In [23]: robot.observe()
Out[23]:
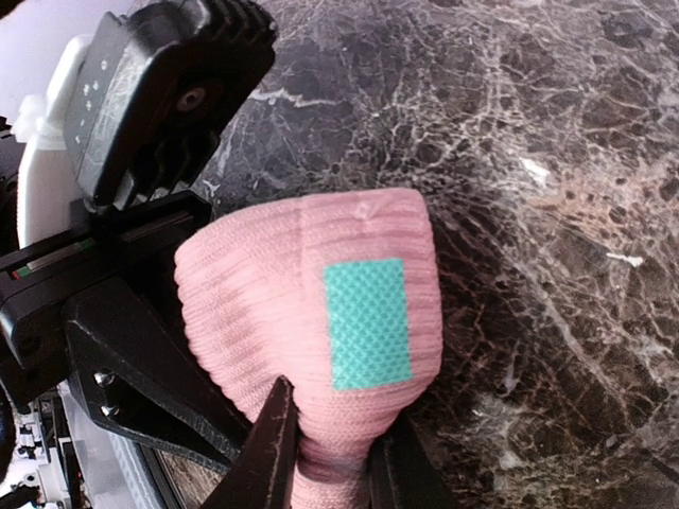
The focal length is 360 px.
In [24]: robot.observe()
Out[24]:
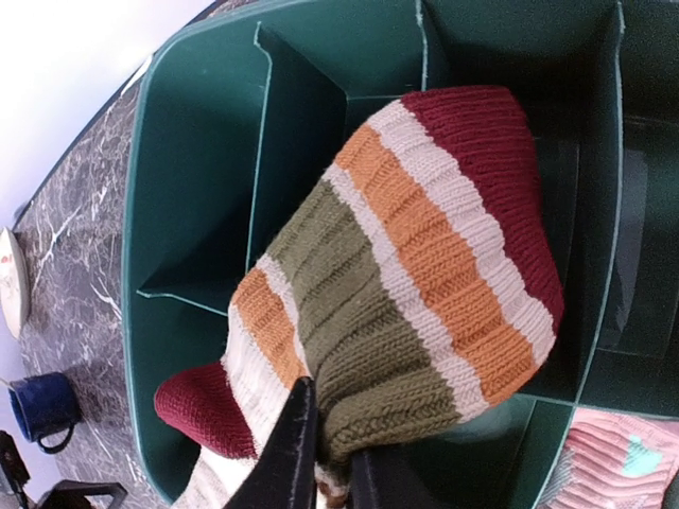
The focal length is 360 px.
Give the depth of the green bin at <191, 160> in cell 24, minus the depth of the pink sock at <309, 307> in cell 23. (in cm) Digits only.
10.4
